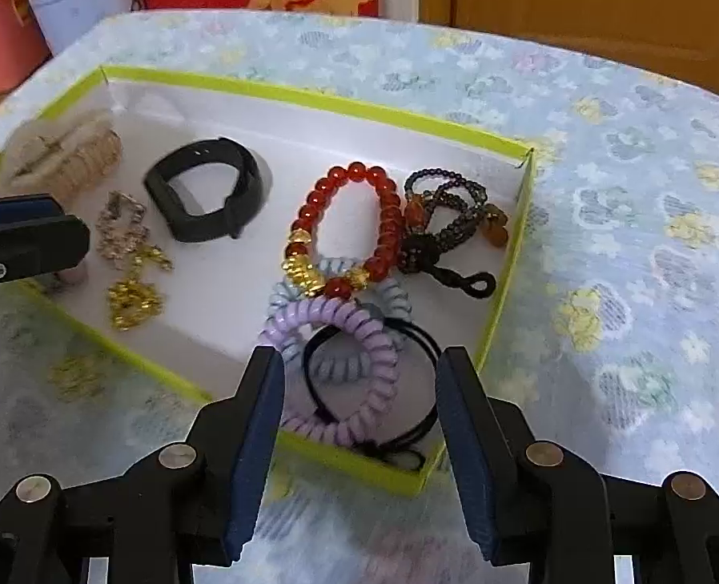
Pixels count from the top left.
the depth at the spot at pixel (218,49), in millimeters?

331 mm or so.

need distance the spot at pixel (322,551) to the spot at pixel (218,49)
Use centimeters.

My estimate is 33.9 cm.

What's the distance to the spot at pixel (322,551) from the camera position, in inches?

Estimated at 5.7 in.

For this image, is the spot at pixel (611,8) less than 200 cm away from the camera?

Yes

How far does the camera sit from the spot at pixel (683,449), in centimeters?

About 15.2 cm from the camera.

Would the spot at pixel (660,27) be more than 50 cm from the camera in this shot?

Yes

